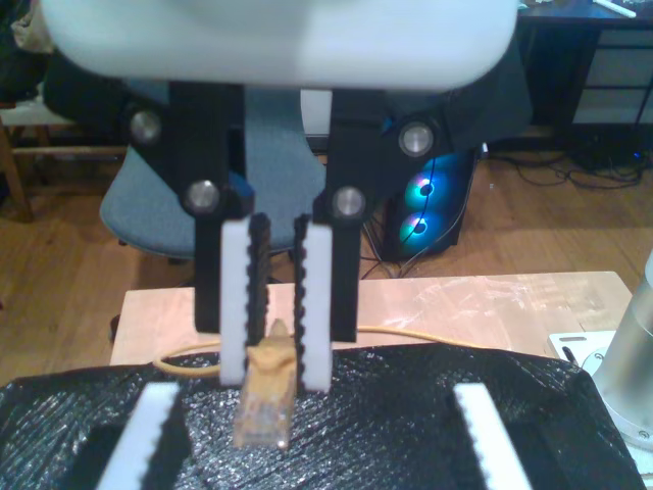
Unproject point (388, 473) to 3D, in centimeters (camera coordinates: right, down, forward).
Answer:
(4.6, 17.1, 48.1)

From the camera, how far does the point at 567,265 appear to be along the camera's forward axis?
2.112 meters

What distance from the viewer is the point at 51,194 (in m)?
2.218

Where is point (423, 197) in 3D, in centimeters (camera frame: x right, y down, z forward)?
(29.2, -15.8, 188.8)

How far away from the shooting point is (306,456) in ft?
1.603

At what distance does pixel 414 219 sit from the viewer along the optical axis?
6.358 ft

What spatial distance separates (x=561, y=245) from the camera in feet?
7.202

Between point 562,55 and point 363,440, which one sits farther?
point 562,55

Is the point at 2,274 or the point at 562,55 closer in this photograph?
the point at 2,274

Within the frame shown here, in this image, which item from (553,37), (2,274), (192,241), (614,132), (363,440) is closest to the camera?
(363,440)

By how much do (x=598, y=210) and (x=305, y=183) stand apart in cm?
142.2

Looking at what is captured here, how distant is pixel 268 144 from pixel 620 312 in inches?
39.43

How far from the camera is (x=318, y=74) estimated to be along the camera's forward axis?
105mm

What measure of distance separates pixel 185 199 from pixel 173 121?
0.055ft

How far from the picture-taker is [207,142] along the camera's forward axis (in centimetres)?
13.0

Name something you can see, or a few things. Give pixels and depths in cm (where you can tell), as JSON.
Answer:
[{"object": "blue office chair", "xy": [152, 194], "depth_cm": 134.9}, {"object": "glowing computer tower", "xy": [423, 204], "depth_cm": 191.0}, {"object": "cable", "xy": [267, 393]}]

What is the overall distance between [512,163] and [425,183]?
0.915 metres

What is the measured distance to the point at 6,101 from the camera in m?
1.777
